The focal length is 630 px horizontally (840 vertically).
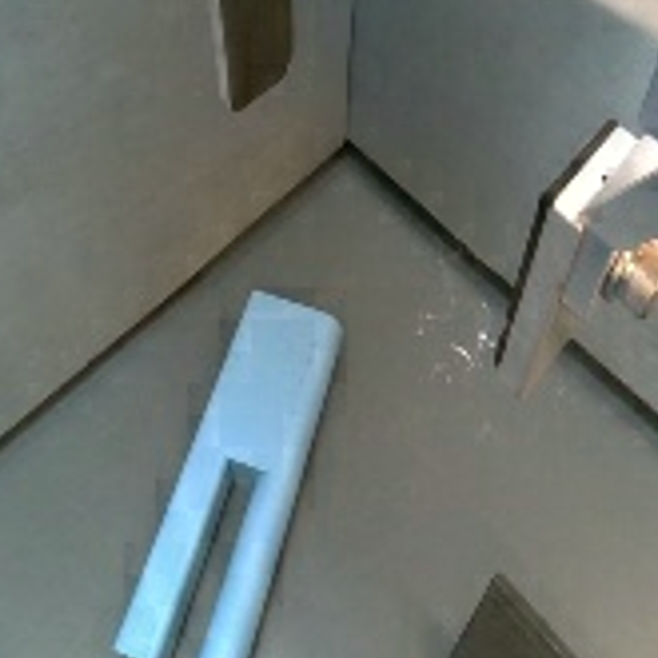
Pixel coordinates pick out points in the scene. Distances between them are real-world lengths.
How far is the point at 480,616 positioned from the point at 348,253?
0.593ft

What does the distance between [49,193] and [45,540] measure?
12.9cm

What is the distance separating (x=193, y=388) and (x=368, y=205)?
0.141m

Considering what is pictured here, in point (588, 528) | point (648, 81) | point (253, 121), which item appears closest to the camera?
point (588, 528)

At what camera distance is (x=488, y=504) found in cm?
30.2

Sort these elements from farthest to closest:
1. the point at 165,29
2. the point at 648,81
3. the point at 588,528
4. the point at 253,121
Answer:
1. the point at 253,121
2. the point at 165,29
3. the point at 648,81
4. the point at 588,528

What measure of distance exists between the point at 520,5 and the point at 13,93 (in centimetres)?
27.4

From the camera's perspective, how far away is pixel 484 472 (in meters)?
0.310

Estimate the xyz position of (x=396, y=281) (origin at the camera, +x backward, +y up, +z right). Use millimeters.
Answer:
(-366, 21, 40)

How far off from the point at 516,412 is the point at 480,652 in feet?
0.346

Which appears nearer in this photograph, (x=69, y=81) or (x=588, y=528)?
(x=588, y=528)

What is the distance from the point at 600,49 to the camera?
0.332 meters

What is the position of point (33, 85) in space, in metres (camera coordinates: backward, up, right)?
(-0.312, 0.092, -0.148)

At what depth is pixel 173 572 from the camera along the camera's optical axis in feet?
0.876

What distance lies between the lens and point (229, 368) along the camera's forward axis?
314 mm

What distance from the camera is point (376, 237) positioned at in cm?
38.2

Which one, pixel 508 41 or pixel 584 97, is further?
pixel 508 41

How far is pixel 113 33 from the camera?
33.1 centimetres

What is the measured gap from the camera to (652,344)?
31.4 centimetres

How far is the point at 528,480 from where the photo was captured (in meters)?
0.307

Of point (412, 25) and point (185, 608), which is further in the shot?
point (412, 25)

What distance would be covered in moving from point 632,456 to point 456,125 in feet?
0.557

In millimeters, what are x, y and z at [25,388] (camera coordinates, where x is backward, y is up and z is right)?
(-316, -23, -153)
